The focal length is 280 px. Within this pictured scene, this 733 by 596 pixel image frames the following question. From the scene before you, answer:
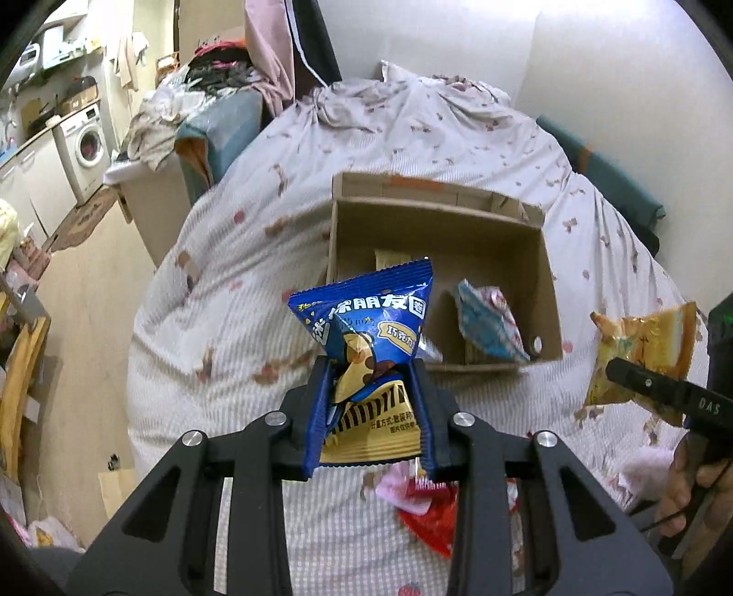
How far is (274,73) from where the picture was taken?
694mm

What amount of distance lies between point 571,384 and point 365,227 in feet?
1.250

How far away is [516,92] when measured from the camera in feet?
4.148

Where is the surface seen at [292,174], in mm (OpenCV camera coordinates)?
(-164, -260, 559)

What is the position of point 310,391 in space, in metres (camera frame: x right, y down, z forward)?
(-0.019, 0.033, 0.090)

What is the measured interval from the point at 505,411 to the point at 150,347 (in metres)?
0.478

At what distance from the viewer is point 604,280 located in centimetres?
44.9

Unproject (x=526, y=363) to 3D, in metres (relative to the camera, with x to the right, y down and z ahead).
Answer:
(0.175, 0.076, 0.269)

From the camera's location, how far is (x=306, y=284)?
1.316 ft

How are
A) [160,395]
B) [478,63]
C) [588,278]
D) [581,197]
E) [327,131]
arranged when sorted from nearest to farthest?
[160,395], [588,278], [581,197], [327,131], [478,63]

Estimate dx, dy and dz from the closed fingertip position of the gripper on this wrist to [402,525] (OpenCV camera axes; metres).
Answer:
(0.035, 0.198, 0.081)

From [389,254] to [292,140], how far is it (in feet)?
1.552

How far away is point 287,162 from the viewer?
54.8 centimetres

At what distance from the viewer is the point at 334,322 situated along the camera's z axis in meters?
0.114

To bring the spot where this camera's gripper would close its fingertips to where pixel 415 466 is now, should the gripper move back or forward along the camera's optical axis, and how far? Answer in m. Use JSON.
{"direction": "forward", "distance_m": 0.114}

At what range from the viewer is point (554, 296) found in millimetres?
298

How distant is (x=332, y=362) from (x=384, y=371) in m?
0.021

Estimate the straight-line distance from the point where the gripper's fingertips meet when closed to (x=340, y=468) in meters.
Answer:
0.187

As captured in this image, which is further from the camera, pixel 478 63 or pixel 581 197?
pixel 478 63

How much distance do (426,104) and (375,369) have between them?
1.244m

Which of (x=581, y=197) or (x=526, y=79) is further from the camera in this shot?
(x=526, y=79)

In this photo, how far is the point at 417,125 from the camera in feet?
2.993

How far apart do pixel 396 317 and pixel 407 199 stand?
40.7 cm

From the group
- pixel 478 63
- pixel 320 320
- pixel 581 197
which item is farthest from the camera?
pixel 478 63

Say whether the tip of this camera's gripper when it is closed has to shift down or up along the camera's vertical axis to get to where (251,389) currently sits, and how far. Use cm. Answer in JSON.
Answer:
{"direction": "down", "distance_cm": 7.4}

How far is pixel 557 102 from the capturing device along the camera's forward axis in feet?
3.306
